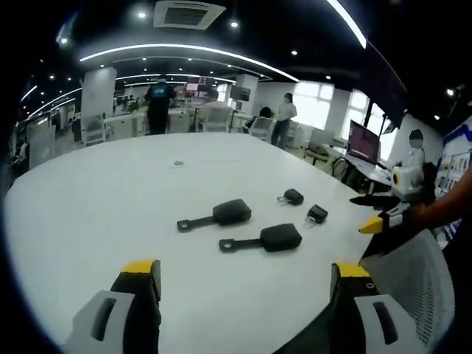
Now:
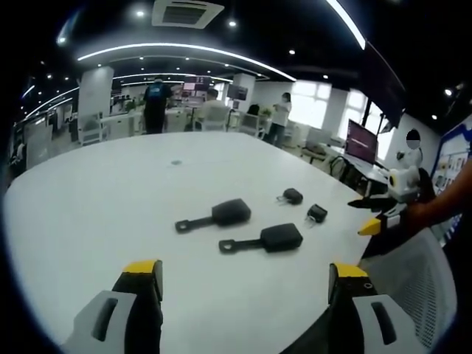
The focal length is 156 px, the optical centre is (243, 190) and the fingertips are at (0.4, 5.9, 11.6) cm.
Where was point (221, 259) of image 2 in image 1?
[221, 258]
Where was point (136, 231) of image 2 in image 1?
[137, 231]
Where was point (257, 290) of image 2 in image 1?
[255, 288]
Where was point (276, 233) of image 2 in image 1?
[276, 233]
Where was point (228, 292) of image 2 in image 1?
[227, 289]
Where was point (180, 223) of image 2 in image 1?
[181, 223]
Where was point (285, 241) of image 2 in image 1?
[284, 241]
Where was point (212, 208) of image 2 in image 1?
[213, 208]
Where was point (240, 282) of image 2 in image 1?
[239, 280]
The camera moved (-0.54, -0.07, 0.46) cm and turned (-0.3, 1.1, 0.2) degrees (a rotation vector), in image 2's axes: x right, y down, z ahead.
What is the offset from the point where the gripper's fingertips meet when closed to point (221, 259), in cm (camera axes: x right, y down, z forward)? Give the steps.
Same point in image 1: (221, 258)
Lens distortion: small
With the camera's turn undone = (221, 258) rotated by (0.3, -1.1, -0.2) degrees = (218, 257)
Parallax in x = 218 − 221 = -3 px, too small to triangulate
Depth by eye ≈ 24.2 cm
Right of the camera ≈ -3.6 cm
Down from the camera ≈ 11.7 cm
Offset = (right, down, depth) − fingertips = (-3.6, 11.7, 24.2) − (0.4, 5.9, 11.6) = (-4.0, 5.8, 12.6) cm
Is that point where the fingertips would close? no
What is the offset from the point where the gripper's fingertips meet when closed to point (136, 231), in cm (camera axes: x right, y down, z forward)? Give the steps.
Same point in image 1: (137, 231)
Lens distortion: too large to triangulate
Depth by eye ≈ 24.3 cm
Right of the camera ≈ -20.7 cm
Down from the camera ≈ 8.0 cm
Offset = (right, down, depth) − fingertips = (-20.7, 8.0, 24.3) − (0.4, 5.9, 11.6) = (-21.1, 2.1, 12.7) cm
Is that point where the fingertips would close? no
